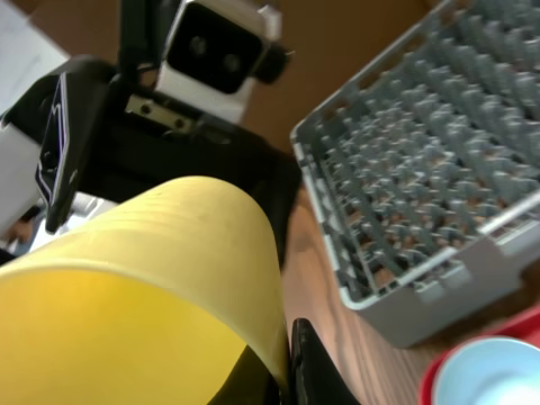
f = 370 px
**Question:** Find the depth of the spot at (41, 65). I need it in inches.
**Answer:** 94.0

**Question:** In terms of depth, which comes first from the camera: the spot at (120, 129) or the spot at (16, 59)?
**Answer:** spot at (120, 129)

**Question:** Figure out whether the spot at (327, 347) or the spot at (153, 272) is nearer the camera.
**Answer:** spot at (153, 272)

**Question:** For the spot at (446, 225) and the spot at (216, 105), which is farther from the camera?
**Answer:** spot at (446, 225)

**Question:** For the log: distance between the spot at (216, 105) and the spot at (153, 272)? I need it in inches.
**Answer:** 6.1

